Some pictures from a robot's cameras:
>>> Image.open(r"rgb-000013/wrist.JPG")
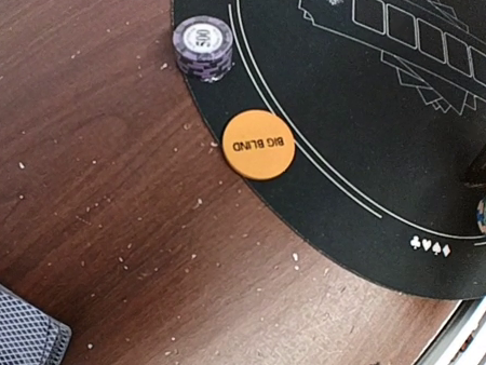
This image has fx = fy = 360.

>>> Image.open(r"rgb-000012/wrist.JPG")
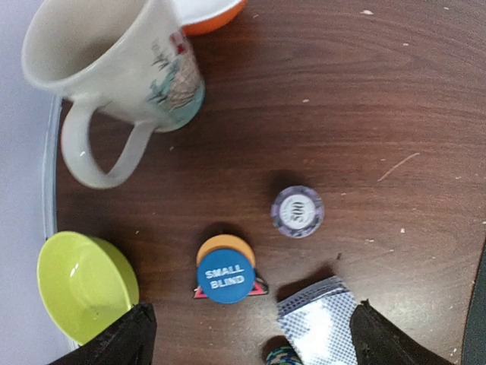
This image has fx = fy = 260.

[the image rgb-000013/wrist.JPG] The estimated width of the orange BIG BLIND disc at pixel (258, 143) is 4.9 cm.
